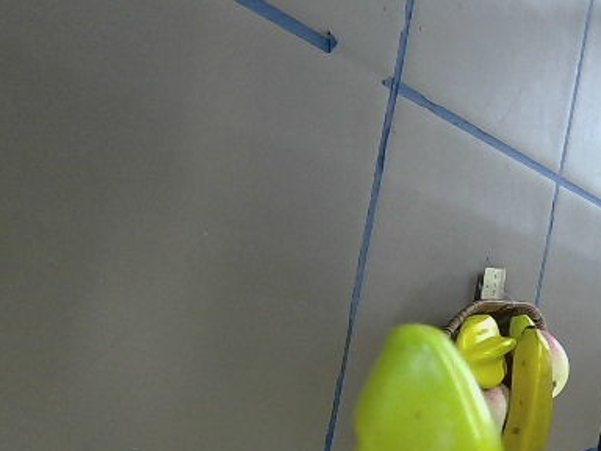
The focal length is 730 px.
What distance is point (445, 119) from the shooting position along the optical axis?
0.687 metres

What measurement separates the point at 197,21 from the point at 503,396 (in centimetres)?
45.7

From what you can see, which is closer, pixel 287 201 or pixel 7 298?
pixel 7 298

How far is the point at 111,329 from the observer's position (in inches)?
16.94

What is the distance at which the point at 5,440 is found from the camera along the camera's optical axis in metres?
0.387

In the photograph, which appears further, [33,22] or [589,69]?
[589,69]

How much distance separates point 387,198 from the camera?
24.75 inches

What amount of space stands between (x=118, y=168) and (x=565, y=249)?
73.3 cm

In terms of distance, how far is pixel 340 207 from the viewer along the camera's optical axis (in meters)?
0.580

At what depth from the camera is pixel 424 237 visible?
2.246 feet

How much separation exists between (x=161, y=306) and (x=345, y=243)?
0.185 m

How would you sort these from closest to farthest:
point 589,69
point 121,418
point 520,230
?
point 121,418, point 520,230, point 589,69

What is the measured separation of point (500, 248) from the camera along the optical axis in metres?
0.815

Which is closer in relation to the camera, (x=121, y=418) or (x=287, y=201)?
(x=121, y=418)

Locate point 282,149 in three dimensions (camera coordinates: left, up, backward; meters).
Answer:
(0.012, 0.054, -0.522)

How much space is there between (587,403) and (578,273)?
256mm

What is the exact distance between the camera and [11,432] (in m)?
0.390

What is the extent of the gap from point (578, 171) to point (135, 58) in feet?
2.407

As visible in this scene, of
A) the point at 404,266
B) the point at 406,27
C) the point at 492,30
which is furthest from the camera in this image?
the point at 492,30

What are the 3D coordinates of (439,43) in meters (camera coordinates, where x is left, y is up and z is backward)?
(-0.126, 0.166, -0.664)

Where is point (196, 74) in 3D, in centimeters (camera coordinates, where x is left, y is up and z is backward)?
(6.3, 9.2, -45.7)

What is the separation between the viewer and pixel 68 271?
0.405 m
